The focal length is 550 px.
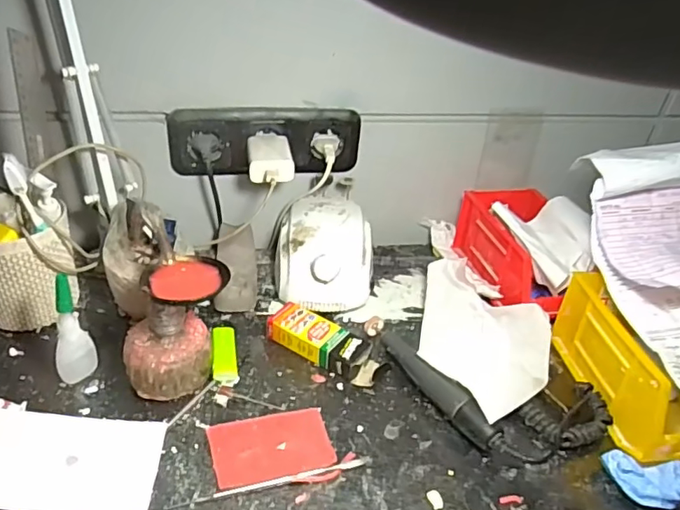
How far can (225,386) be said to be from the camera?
0.49 m

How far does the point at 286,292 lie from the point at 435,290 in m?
0.16

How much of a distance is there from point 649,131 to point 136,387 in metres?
0.70

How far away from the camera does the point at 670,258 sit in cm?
47.6

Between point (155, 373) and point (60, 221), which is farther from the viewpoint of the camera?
point (60, 221)

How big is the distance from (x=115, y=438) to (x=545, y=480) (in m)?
0.35

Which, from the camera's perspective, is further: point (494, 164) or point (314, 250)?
point (494, 164)

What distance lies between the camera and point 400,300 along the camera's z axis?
0.62m

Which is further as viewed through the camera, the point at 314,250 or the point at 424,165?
the point at 424,165

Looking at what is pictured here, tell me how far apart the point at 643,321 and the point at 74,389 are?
493mm

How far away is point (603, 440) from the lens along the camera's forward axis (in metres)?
0.47

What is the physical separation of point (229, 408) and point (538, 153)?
523 millimetres

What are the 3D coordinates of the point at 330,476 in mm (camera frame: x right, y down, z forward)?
(-7, 173, 430)

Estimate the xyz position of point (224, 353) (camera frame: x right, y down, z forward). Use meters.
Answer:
(-0.110, 0.094, 0.518)

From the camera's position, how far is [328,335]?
528mm

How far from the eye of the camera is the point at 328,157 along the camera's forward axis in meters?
0.62

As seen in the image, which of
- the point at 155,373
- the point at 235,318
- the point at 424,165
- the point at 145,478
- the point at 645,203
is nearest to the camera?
the point at 145,478

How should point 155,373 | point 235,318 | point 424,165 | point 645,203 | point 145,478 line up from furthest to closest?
point 424,165 > point 235,318 > point 645,203 > point 155,373 > point 145,478

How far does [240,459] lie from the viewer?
1.421 feet

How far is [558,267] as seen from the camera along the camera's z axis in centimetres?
56.5

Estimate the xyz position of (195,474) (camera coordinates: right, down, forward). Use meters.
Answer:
(-0.112, 0.170, 0.420)

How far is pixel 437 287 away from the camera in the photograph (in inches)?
22.74

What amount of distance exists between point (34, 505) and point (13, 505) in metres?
0.01
